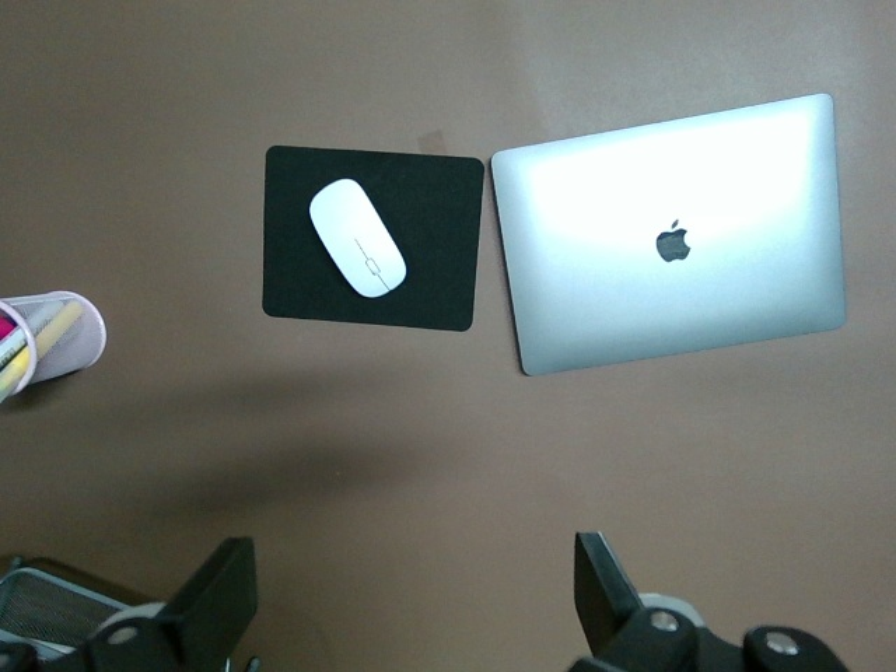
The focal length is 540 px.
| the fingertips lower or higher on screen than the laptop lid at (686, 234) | Lower. |
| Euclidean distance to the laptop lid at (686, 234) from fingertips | 0.431 m. |
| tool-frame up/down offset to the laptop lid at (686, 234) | Up: 0.131 m. |
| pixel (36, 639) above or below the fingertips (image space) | Below. |
